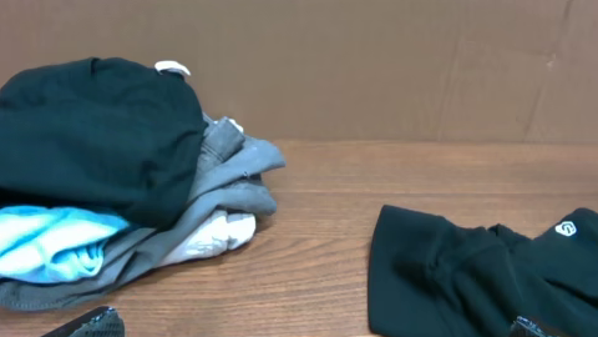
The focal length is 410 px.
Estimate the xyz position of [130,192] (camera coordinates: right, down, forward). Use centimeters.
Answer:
(-12.6, 1.8, 30.8)

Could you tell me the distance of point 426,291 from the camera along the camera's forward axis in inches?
12.54

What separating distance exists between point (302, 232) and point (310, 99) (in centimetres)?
24.7

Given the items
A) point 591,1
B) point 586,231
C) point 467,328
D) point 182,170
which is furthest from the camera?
point 591,1

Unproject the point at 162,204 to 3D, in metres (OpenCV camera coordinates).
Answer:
(-0.103, 0.027, 0.312)

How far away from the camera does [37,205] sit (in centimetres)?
29.7

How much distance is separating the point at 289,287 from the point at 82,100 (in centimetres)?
24.7

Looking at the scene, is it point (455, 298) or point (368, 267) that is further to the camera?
point (368, 267)

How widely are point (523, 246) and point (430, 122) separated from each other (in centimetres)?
29.1

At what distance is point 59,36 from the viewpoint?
0.547 metres

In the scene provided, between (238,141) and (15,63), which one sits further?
(15,63)

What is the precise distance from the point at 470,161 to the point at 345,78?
21.2 cm

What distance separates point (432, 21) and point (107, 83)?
15.87 inches

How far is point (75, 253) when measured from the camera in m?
0.295

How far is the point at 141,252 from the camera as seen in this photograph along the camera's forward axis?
329mm

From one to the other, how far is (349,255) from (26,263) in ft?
0.836

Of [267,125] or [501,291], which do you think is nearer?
[501,291]

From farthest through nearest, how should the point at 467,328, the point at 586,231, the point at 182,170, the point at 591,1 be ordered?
the point at 591,1, the point at 586,231, the point at 182,170, the point at 467,328

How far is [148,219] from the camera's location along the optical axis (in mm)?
313

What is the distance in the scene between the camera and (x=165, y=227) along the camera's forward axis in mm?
326

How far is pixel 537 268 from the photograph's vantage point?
334mm

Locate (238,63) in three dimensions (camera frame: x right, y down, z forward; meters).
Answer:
(-0.082, -0.143, 0.565)

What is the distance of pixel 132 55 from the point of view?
560mm
